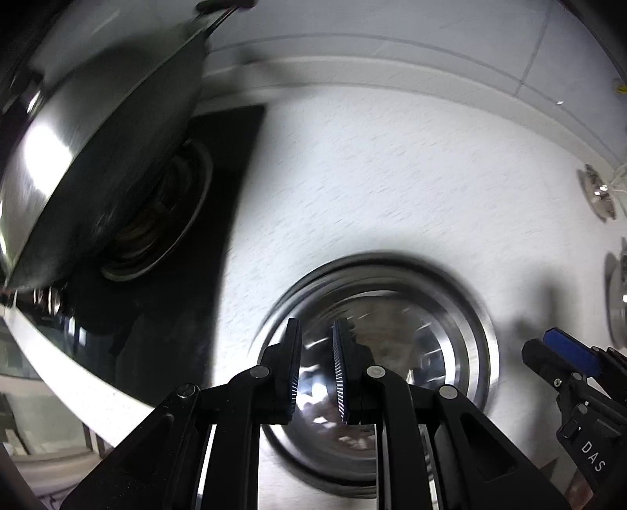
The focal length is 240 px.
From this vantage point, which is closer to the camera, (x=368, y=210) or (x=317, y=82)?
(x=368, y=210)

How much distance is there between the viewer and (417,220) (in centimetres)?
22.2

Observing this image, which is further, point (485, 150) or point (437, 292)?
point (485, 150)

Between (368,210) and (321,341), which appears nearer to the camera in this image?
(321,341)

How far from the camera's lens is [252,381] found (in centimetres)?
7.2

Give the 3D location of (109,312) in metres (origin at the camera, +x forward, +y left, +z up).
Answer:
(0.200, 0.236, -0.053)

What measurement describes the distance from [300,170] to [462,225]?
18.5 centimetres

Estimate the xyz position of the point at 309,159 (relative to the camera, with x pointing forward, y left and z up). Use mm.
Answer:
(253, 4, 120)

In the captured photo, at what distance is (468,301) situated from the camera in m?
0.17

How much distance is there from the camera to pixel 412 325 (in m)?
0.17

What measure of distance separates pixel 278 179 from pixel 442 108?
300 mm

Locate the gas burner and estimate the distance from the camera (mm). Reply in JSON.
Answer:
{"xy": [164, 220], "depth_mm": 223}

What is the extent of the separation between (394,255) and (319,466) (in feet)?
0.57

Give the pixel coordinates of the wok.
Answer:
(102, 137)

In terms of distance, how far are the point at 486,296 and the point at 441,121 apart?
10.33 inches

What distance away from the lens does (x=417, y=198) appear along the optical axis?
0.23m

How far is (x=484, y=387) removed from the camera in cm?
14.5

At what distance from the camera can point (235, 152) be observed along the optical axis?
0.27 m

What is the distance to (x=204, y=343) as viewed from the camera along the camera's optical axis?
0.19 metres
